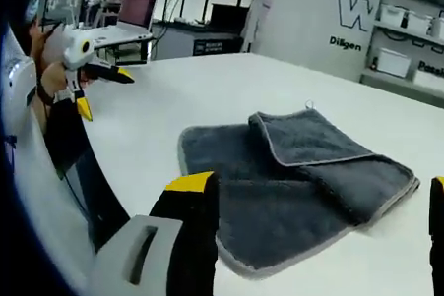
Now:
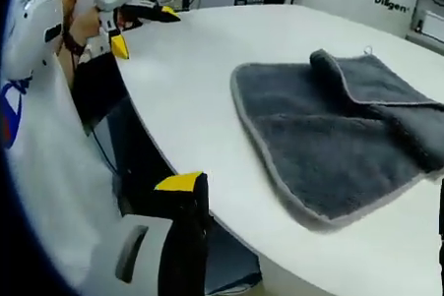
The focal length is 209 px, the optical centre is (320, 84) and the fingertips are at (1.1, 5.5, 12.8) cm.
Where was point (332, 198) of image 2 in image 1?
[259, 252]
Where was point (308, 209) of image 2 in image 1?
[237, 261]
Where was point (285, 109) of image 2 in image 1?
[220, 174]
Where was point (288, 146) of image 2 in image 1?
[222, 207]
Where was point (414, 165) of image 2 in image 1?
[341, 220]
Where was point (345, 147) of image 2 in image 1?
[271, 207]
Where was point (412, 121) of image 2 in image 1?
[340, 179]
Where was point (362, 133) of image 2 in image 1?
[289, 194]
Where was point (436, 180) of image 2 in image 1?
[366, 231]
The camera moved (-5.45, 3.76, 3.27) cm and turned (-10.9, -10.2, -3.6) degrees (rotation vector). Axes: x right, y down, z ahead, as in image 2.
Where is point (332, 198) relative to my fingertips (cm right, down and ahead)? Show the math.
Same point in image 1: (259, 252)
Lens distortion: too large to triangulate
Depth ≈ 17.0 cm
Right of the camera ≈ 1.0 cm
Down from the camera ≈ 10.4 cm
Offset = (right, down, depth) - fingertips = (1.0, 10.4, 17.0) - (1.1, 5.5, 12.8) = (-0.1, 4.9, 4.2) cm
Between the fingers? no
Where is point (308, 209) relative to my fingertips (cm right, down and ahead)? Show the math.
Same point in image 1: (237, 261)
Lens distortion: too large to triangulate
Depth ≈ 14.9 cm
Right of the camera ≈ -1.0 cm
Down from the camera ≈ 10.3 cm
Offset = (right, down, depth) - fingertips = (-1.0, 10.3, 14.9) - (1.1, 5.5, 12.8) = (-2.1, 4.8, 2.1) cm
Between the fingers? no
